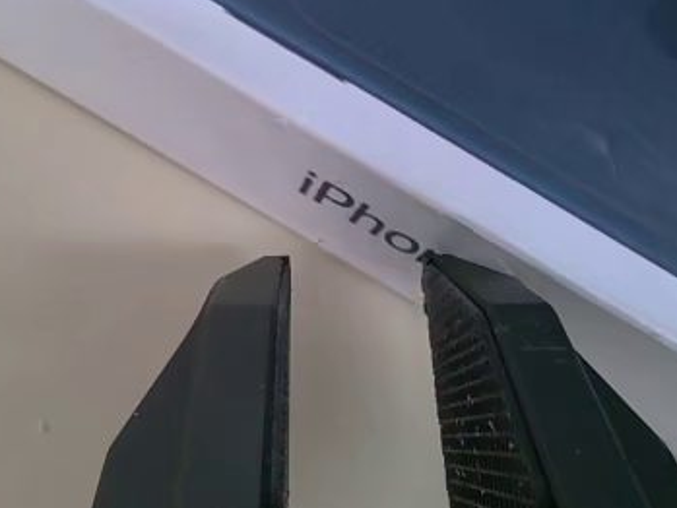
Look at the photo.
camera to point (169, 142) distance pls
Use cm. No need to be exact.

11 cm.

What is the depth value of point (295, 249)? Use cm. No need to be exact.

12 cm.

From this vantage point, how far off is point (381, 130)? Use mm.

90 mm.

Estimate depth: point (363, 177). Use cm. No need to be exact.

9 cm.

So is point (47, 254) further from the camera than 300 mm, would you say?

No.

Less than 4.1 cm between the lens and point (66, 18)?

No.

